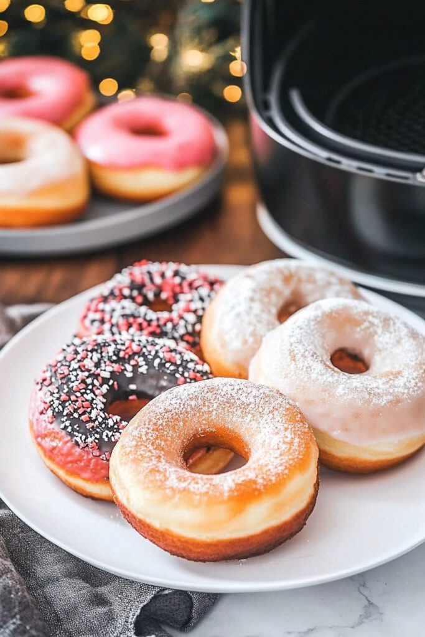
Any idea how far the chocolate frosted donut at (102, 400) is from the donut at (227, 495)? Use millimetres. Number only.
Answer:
95
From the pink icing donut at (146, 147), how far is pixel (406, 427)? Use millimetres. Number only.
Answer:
335
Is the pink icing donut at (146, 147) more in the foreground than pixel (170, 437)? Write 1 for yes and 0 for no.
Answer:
0
